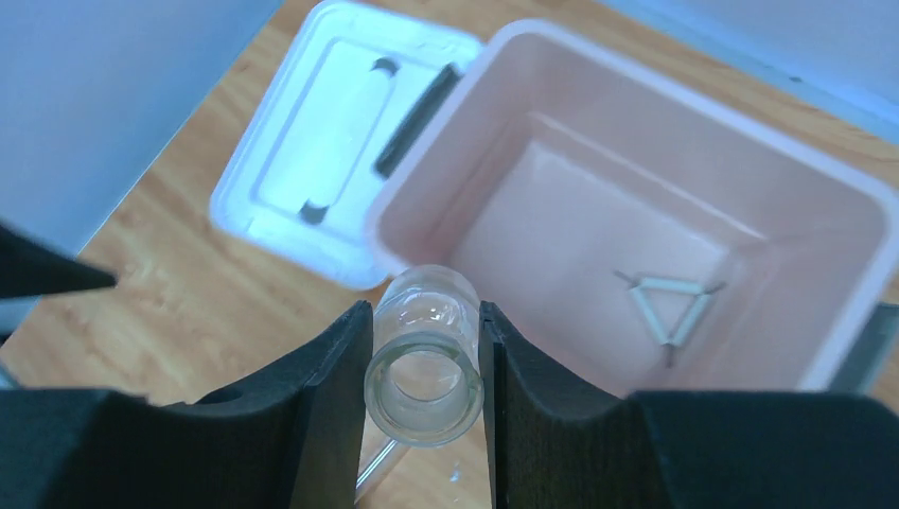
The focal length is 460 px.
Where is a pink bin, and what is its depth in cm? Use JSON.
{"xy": [582, 174], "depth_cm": 44.5}
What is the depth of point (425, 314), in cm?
14.0
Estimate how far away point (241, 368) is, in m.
0.461
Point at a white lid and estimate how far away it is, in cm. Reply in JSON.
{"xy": [301, 182], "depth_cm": 49.0}
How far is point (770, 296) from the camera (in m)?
0.346
